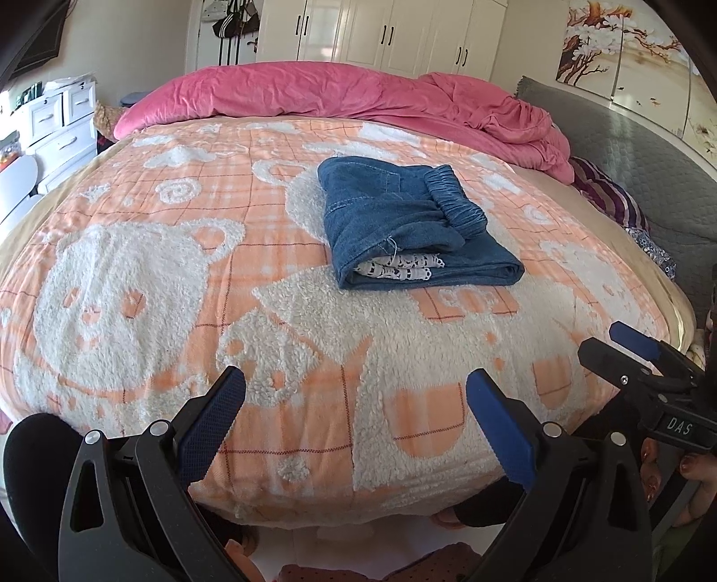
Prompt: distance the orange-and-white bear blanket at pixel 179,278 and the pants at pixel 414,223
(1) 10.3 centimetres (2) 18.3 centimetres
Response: 2

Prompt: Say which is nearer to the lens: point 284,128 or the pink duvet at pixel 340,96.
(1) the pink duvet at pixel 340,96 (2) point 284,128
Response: 2

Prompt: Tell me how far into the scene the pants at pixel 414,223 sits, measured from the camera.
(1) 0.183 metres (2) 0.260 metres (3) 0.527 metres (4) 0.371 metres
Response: 1

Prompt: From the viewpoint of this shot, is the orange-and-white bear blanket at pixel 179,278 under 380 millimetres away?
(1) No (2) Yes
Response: 2

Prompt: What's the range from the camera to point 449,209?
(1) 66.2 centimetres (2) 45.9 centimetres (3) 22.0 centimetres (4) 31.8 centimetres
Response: 3

